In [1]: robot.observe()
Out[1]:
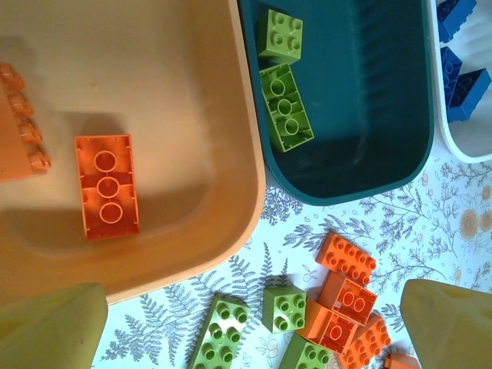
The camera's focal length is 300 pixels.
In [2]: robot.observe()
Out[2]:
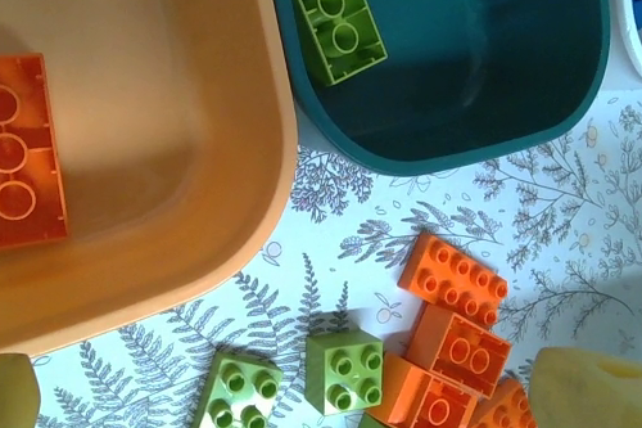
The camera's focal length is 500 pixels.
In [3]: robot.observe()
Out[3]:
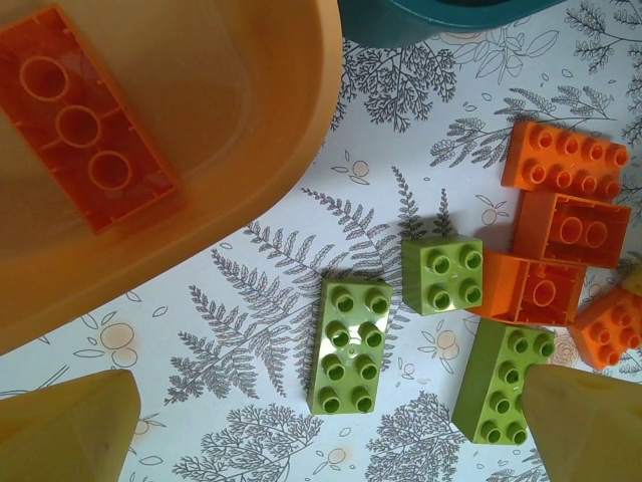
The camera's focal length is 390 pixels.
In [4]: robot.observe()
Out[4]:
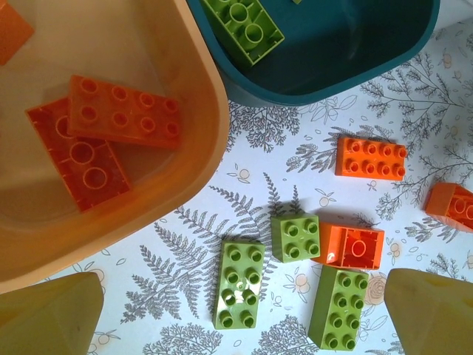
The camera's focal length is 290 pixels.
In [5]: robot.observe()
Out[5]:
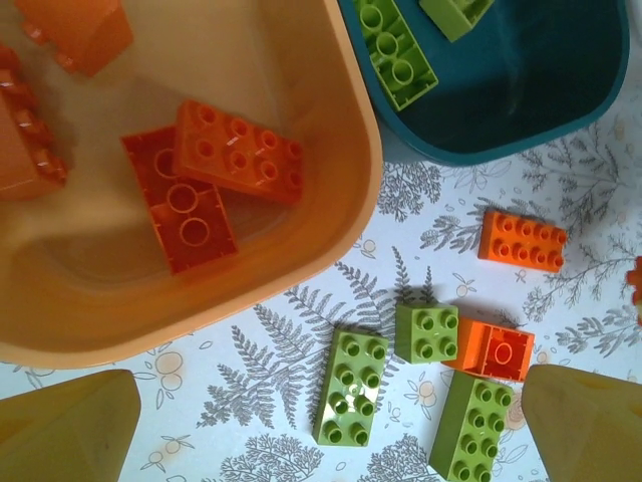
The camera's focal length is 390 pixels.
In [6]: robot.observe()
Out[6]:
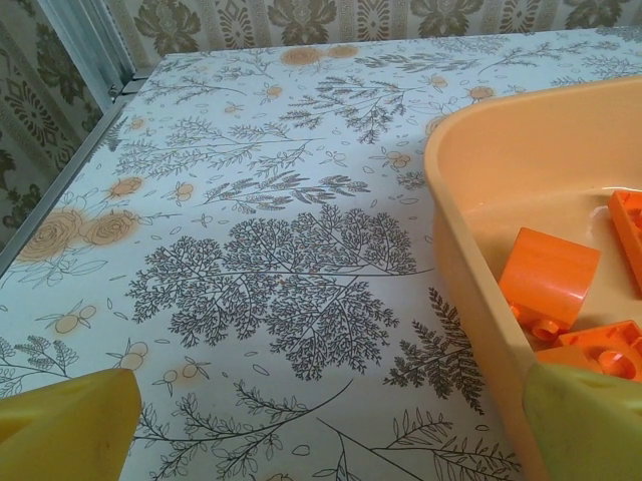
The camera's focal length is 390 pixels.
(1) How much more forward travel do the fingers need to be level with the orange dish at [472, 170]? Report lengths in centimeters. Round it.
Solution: 12
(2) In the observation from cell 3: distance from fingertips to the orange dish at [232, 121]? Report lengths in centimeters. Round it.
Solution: 11
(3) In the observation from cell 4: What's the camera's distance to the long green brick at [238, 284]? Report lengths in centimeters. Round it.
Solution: 21
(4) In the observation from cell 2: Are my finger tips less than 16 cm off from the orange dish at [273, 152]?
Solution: Yes
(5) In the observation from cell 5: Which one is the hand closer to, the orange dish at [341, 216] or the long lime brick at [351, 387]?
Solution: orange dish
